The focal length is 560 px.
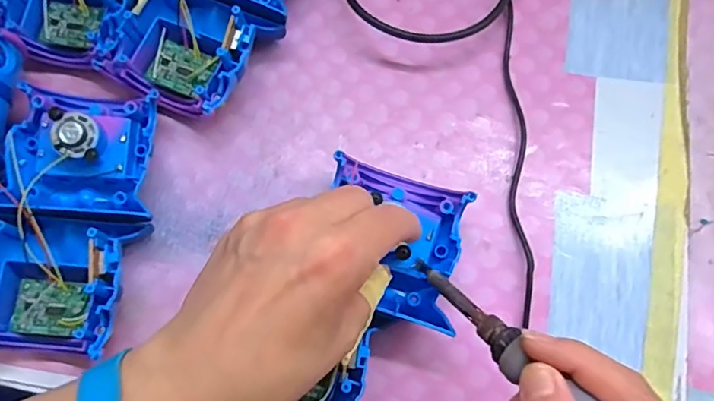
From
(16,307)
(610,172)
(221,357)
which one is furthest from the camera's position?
(610,172)

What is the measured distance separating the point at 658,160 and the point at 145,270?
1.058ft

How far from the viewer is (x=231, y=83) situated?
1.128 ft

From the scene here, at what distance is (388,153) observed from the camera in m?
0.361

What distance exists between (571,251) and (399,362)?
0.403 feet

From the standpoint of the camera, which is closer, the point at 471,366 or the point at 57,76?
the point at 471,366

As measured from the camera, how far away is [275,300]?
8.30 inches

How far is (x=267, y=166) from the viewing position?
358 mm

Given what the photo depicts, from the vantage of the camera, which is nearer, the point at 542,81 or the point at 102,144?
the point at 102,144

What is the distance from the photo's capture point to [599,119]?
367 mm

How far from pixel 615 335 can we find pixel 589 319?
16 millimetres

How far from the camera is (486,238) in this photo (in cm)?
34.3

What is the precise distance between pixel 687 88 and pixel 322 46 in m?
0.239

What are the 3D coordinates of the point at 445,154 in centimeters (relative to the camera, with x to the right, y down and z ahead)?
(5.5, -2.9, 36.1)

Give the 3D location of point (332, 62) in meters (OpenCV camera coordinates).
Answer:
(-0.017, -0.092, 0.381)

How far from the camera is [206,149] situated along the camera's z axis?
1.187 feet

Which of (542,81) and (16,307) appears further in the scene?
(542,81)

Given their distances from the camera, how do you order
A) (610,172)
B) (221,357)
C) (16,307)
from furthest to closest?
(610,172), (16,307), (221,357)

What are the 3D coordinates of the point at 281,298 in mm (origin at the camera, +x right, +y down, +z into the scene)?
(-29, 37, 211)

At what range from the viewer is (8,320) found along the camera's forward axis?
1.020 feet

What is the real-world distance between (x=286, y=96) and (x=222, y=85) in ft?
0.154

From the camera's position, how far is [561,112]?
0.368m

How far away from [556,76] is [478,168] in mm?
85
